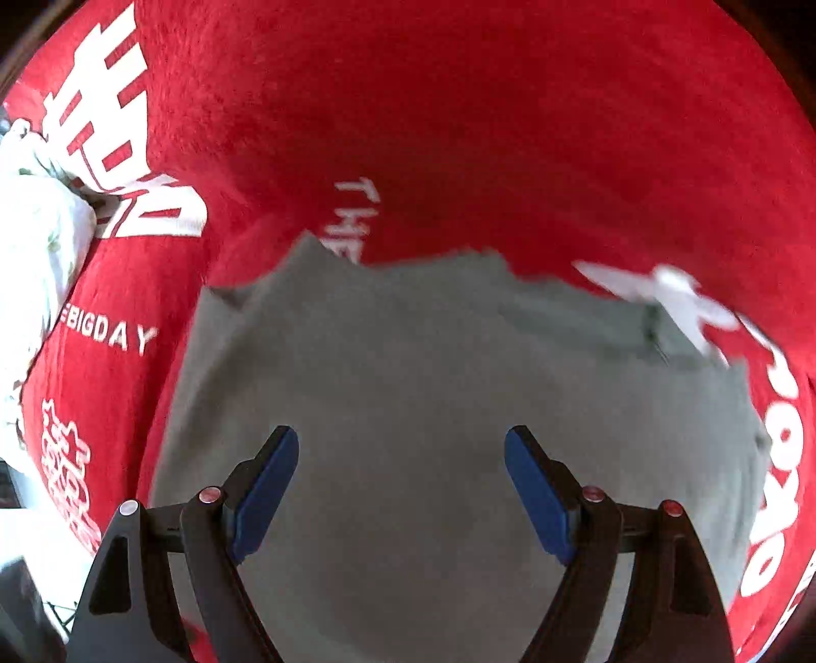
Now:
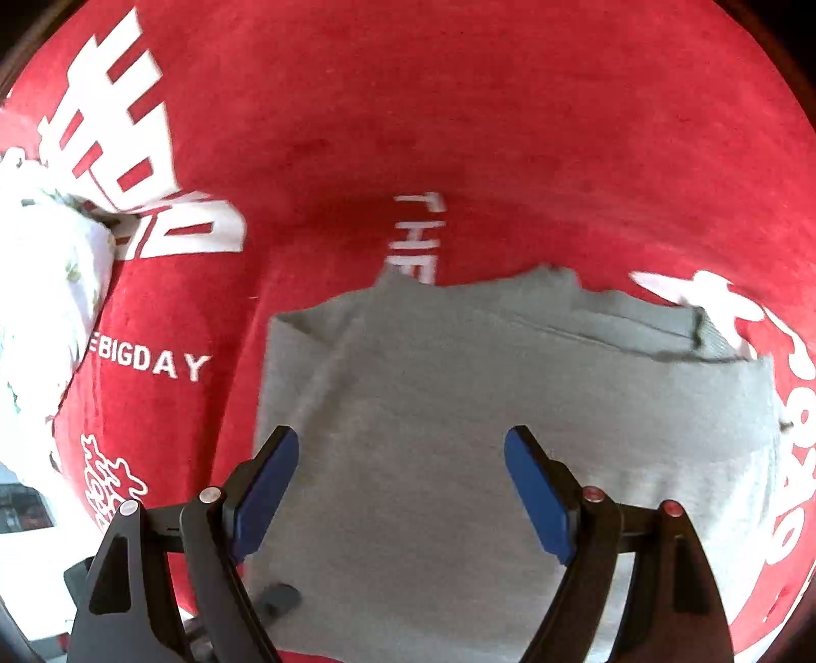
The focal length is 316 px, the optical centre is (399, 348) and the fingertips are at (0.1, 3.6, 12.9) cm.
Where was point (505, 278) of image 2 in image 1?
[426, 261]
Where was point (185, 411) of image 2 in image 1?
[130, 381]
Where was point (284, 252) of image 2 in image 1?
[235, 237]
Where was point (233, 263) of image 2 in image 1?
[192, 247]
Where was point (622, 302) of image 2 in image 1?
[566, 294]
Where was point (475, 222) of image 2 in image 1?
[406, 209]
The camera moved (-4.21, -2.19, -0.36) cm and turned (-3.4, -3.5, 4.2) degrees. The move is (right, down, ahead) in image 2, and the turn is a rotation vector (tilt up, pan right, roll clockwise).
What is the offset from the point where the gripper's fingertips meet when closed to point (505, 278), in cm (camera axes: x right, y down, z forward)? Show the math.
Same point in image 1: (426, 261)
Lens distortion: too large to triangulate
Estimated depth: about 18.1 cm
Right of the camera: about 6.4 cm
Down from the camera: about -4.2 cm
Offset = (right, down, depth) - fingertips = (6.4, -4.2, 18.1) - (0.1, 3.6, 12.9) = (6.3, -7.8, 5.2) cm
Between the fingers? no
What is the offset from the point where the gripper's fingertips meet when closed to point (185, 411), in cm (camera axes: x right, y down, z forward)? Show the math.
Same point in image 1: (130, 381)
Lens distortion: too large to triangulate
Estimated depth: about 23.4 cm
Right of the camera: about -19.5 cm
Down from the camera: about 5.7 cm
Offset = (right, down, depth) - fingertips = (-19.5, 5.7, 23.4) - (0.1, 3.6, 12.9) = (-19.6, 2.1, 10.5) cm
Between the fingers? no
